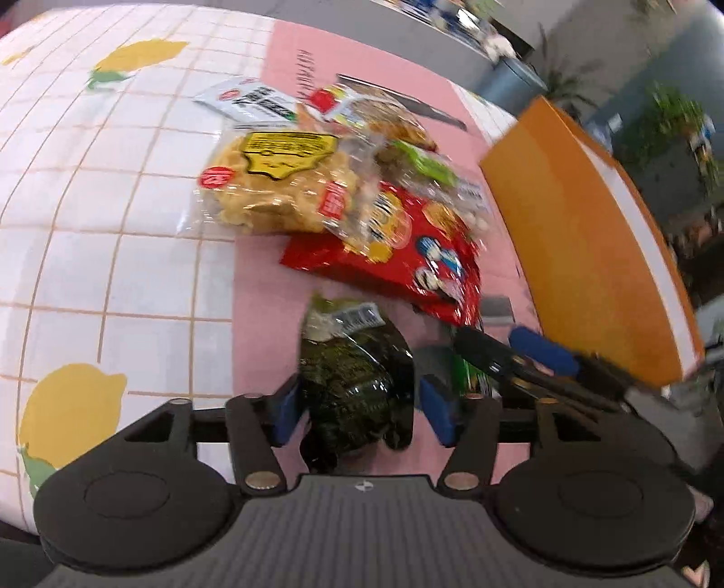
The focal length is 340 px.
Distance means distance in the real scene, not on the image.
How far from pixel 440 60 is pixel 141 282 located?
1605 mm

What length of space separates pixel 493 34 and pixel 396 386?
184.1cm

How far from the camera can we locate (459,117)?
0.40m

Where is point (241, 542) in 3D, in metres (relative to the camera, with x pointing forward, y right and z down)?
(0.045, -0.021, 0.042)

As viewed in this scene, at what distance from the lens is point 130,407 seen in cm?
12.8

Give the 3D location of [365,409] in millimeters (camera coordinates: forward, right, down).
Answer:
(125, 2, 41)

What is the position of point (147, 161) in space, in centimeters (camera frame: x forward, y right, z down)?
(17.9, -14.3, -9.5)

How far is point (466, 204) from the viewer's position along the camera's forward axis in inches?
10.68

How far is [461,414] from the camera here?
0.10 metres

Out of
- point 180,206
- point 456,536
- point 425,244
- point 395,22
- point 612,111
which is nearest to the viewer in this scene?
point 456,536

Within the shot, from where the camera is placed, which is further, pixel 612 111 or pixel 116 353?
pixel 612 111

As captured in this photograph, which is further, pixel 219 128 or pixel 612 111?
pixel 612 111

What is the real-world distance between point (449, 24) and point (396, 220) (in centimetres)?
153.3

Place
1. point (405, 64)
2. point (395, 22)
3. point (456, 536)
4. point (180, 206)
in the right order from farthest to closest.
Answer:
point (395, 22)
point (405, 64)
point (180, 206)
point (456, 536)

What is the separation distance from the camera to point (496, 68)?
3.899 feet

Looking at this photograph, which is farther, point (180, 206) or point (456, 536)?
point (180, 206)

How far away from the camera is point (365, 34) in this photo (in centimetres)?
109.5

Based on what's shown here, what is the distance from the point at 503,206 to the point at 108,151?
35.7cm

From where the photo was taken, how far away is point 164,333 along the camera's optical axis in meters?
0.15

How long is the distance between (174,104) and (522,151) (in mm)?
326

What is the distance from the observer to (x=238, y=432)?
78 mm

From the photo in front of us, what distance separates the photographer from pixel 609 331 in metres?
0.21

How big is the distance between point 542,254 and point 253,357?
0.839ft
